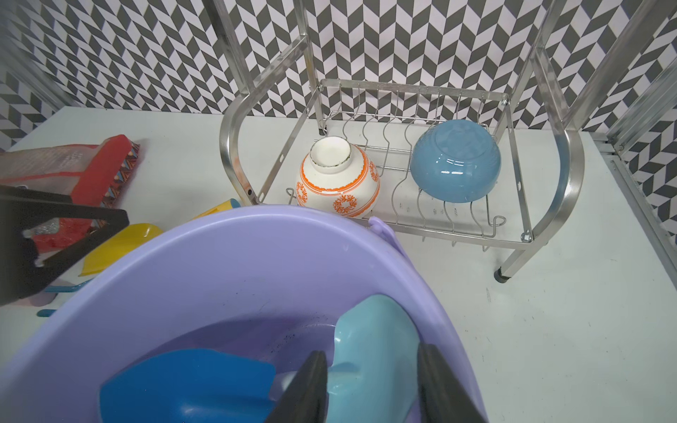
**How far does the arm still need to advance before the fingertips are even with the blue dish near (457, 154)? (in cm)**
21.7

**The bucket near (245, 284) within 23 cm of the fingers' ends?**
yes

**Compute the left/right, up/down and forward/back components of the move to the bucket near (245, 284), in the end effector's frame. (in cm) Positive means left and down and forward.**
[8.2, 2.6, 7.1]

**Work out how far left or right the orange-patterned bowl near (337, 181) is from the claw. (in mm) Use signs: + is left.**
24

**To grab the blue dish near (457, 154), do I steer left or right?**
right

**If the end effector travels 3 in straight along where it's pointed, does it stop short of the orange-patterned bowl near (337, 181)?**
yes

